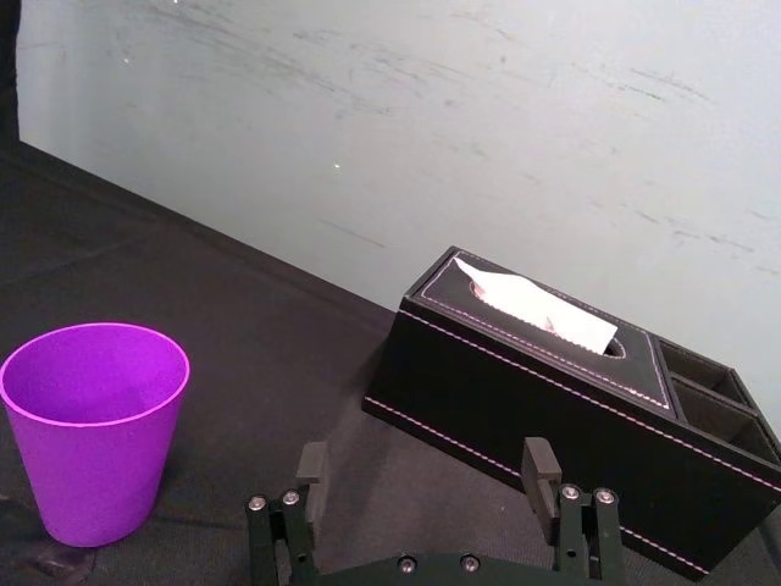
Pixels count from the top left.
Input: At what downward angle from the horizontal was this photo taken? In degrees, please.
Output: ~26°.
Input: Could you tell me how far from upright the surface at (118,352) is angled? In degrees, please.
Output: ~6°.
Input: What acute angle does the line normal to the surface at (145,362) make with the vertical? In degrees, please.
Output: ~86°.
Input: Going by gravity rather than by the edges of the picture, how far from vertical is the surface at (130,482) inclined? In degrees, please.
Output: ~6°.
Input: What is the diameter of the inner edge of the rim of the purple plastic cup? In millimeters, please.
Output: ~60 mm.
